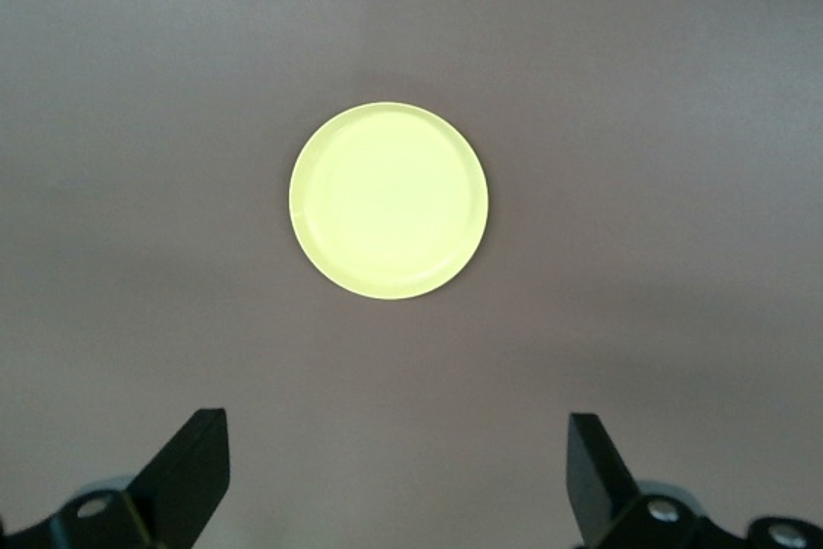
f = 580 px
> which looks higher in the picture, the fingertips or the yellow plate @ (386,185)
The yellow plate @ (386,185) is higher in the picture.
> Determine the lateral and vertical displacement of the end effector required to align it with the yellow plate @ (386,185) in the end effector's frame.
Shift 38mm left and 45mm up.
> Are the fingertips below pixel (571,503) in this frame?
No.
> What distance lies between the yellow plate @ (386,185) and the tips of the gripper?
Around 396mm to the yellow plate @ (386,185).
